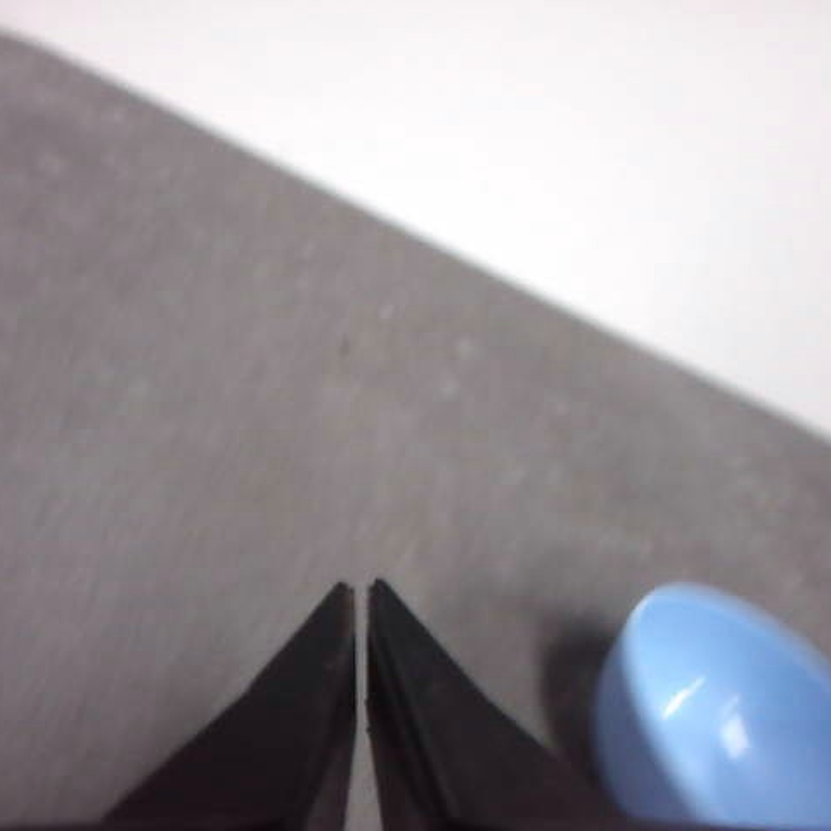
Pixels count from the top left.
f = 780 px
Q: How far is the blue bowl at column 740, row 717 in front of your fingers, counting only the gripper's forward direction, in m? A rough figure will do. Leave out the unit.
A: 0.17
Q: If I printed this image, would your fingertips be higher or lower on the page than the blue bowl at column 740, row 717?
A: higher
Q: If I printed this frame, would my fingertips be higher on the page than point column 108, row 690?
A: yes
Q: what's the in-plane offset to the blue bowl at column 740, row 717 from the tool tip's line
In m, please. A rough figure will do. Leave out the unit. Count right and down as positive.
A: 0.16, 0.17
